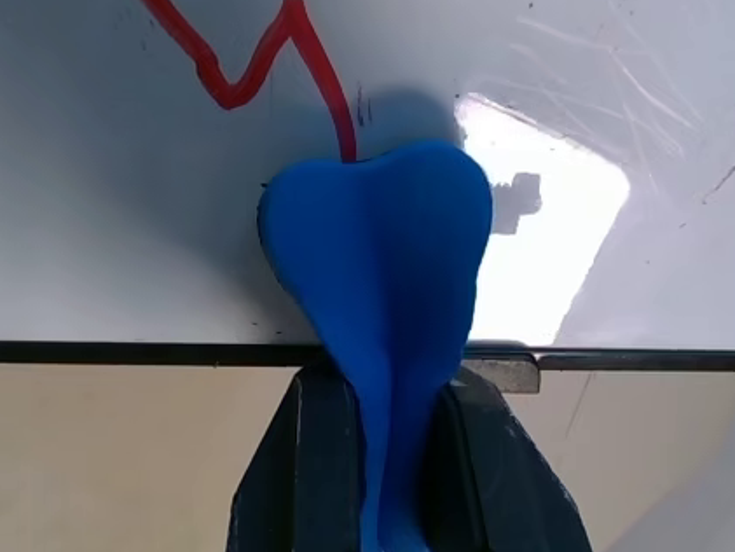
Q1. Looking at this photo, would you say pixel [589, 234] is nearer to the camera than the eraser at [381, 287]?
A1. no

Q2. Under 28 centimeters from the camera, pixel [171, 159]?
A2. yes

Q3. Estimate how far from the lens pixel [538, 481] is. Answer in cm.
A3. ~8.8 centimeters

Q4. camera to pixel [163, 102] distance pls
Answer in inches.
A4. ~4.4 inches

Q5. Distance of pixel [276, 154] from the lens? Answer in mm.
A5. ~119 millimeters

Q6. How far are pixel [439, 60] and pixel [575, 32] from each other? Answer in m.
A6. ~0.022 meters

